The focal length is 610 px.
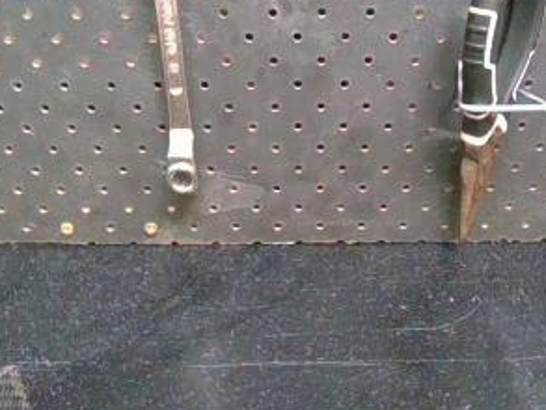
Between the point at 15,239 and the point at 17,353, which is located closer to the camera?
the point at 17,353

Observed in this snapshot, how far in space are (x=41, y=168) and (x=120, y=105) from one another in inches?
2.57

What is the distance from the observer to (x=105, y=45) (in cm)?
32.7

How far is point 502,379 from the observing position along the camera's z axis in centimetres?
28.9

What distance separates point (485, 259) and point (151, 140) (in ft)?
0.70

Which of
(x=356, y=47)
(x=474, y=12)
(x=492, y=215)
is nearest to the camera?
(x=474, y=12)

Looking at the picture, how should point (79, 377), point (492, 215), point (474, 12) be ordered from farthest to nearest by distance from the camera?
point (492, 215)
point (79, 377)
point (474, 12)

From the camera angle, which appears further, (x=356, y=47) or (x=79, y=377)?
(x=356, y=47)

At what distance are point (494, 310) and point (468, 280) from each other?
0.03 metres

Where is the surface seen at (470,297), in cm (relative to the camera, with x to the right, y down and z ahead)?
(11.2, 5.2, 33.9)

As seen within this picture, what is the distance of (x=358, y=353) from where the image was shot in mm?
307

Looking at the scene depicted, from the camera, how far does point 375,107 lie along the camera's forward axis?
1.112ft

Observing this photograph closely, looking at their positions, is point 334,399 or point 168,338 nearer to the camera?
point 334,399

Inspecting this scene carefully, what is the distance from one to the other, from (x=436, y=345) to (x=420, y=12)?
174mm

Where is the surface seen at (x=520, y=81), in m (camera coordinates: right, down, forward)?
(0.139, -0.070, 0.329)

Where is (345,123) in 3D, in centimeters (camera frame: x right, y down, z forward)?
(4.2, -4.7, 34.4)

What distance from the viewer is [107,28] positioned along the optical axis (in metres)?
0.32

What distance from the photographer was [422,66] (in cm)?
32.6

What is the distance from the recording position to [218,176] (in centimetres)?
36.3

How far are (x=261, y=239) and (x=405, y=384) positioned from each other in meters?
0.13

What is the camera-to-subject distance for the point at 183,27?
1.056 ft

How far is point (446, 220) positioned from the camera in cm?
37.3

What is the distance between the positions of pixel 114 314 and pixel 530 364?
0.22 meters
